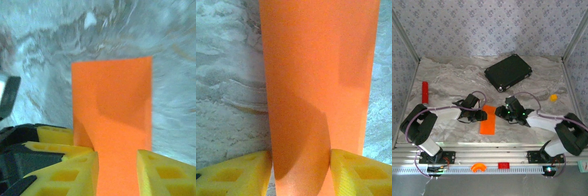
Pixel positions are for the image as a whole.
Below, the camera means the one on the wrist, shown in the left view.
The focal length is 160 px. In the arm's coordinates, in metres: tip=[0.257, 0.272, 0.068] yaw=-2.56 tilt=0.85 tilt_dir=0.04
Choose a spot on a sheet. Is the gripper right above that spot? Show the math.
Sheet: at (113, 94)
Going straight down, the gripper lands at: (161, 138)
Offset right in the image ≈ -0.045 m
Offset up in the image ≈ 0.037 m
Image right, in the arm's axes = (cos(yaw), sin(yaw)) = (cos(-2.56), sin(-2.56)) = (-0.836, -0.549)
Image up, in the arm's axes = (-sin(yaw), cos(yaw)) = (0.549, -0.836)
Move = offset right · image right + offset up · image up = -0.045 · (-0.836, -0.549) + 0.037 · (0.549, -0.836) = (0.058, -0.006) m
New position = tip + move = (0.257, 0.272) + (0.058, -0.006) = (0.315, 0.266) m
Distance to move = √(0.058² + (-0.006)²) = 0.058 m
Lined up (within 0.02 m)? 0.058 ≥ 0.02, so no
